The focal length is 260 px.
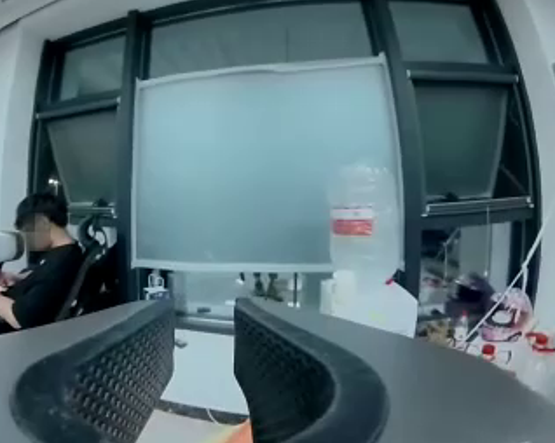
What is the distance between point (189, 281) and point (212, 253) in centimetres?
32.9

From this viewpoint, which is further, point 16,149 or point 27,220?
point 16,149

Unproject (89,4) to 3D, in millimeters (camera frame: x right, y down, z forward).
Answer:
(-1229, -1493, 1118)

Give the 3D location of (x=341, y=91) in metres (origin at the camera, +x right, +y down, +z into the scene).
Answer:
(0.410, -0.755, 1.485)

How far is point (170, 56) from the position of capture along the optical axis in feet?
4.99

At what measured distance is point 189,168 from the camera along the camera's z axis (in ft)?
4.97

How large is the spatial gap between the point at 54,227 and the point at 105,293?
75.1 centimetres

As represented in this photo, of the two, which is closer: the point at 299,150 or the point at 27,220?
the point at 27,220

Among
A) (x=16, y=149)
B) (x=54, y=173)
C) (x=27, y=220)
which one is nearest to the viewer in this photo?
(x=27, y=220)

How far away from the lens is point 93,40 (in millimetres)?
1465

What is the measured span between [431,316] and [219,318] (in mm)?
1421

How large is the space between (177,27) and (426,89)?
1.76m

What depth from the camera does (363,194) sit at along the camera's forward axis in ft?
3.08

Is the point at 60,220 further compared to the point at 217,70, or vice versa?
the point at 217,70

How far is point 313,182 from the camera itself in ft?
5.04

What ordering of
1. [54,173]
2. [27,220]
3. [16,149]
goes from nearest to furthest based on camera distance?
1. [27,220]
2. [16,149]
3. [54,173]

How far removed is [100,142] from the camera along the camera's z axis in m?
1.55

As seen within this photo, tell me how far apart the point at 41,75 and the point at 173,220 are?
5.637 ft

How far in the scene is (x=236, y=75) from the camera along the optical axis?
1.46 m

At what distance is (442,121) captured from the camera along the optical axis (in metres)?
1.55

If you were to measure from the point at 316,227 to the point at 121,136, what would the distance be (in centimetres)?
134.1

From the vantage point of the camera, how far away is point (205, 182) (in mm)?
1525

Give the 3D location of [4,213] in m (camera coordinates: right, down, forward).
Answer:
(-1.877, 0.037, 1.237)
